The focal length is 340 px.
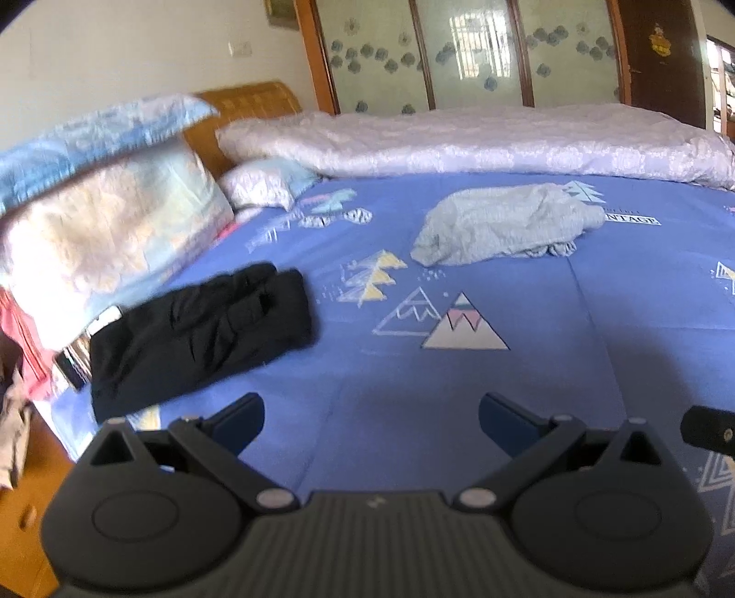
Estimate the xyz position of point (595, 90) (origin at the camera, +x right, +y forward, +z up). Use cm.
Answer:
(135.2, 145.8, 139.5)

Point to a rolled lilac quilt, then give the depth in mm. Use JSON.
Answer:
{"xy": [483, 143], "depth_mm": 801}

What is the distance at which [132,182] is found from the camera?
0.504 m

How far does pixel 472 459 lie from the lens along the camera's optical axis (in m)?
0.218

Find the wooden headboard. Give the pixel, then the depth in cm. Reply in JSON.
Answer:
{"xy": [248, 101], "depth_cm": 119.9}

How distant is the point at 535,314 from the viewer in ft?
1.086

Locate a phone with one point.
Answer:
(78, 354)

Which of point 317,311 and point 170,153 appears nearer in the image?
point 317,311

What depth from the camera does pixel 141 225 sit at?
20.57 inches

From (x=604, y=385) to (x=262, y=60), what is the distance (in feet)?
6.142

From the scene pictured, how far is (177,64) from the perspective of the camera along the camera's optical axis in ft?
2.820

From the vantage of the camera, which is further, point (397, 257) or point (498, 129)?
point (498, 129)

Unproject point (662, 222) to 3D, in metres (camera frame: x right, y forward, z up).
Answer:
(0.529, 0.455, 0.172)

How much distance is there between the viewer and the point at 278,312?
36.8 cm

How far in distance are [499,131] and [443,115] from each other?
50.9 cm

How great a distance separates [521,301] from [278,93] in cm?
162.9

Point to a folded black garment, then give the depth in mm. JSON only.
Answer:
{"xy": [198, 331], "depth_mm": 333}

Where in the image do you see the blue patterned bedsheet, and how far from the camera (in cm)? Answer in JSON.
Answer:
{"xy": [460, 391], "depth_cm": 27.2}

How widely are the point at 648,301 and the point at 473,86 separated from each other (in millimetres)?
1949

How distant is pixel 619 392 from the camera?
0.228 metres

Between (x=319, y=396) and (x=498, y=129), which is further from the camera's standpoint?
(x=498, y=129)

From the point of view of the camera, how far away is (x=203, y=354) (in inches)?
12.39
